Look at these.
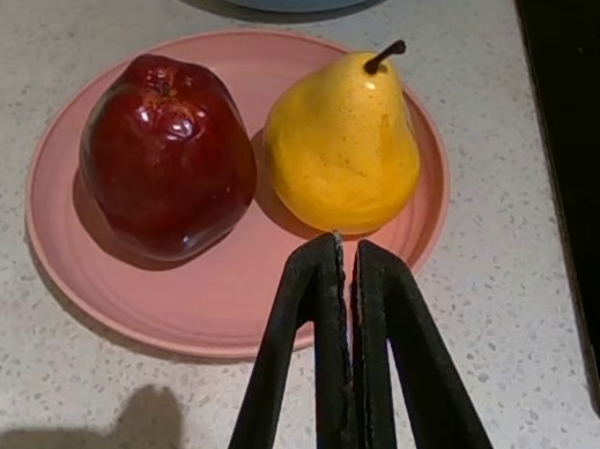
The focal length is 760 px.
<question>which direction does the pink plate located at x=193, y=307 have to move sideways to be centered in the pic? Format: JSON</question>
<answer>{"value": "right"}</answer>
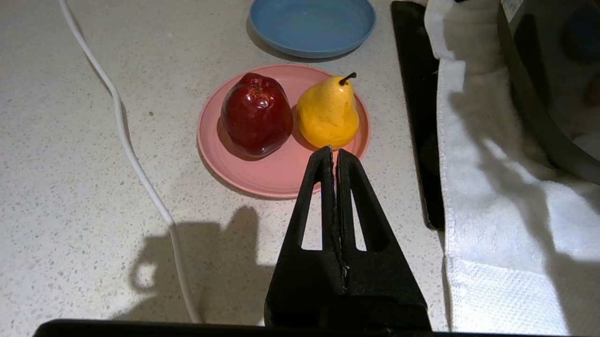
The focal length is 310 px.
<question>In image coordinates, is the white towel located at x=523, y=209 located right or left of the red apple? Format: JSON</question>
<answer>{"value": "right"}</answer>
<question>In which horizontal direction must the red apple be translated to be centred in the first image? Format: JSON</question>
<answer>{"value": "right"}</answer>
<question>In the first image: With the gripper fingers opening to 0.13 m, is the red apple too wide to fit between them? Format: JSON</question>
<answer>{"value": false}</answer>
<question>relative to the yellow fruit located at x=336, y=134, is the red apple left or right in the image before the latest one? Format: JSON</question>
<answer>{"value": "left"}</answer>
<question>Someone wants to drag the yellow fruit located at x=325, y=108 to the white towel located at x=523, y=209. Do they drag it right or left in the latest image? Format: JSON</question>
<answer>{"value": "right"}</answer>
